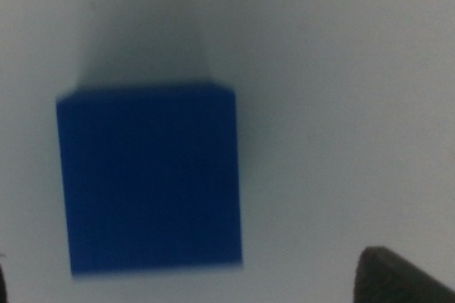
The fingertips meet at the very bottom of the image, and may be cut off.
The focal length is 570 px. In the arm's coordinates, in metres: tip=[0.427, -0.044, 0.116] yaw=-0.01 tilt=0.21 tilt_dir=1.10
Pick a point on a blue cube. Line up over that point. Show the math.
Blue cube: at (151, 179)
Spot straight below the gripper: (159, 228)
Gap right in the image ≈ -0.002 m
Gap up in the image ≈ 0.015 m
Image right, in the arm's axes = (cos(yaw), sin(yaw)) = (cos(-0.01), sin(-0.01)) = (1.000, -0.010)
Image up, in the arm's axes = (-sin(yaw), cos(yaw)) = (0.010, 1.000)
Move = gap right × image right + gap up × image up = -0.002 × (1.000, -0.010) + 0.015 × (0.010, 1.000) = (-0.002, 0.015) m
Target = tip + move = (0.427, -0.044) + (-0.002, 0.015) = (0.425, -0.029) m
Distance to move = √((-0.002)² + 0.015²) = 0.015 m
Lined up before moving (within 0.02 m)? 0.015 < 0.02, so yes
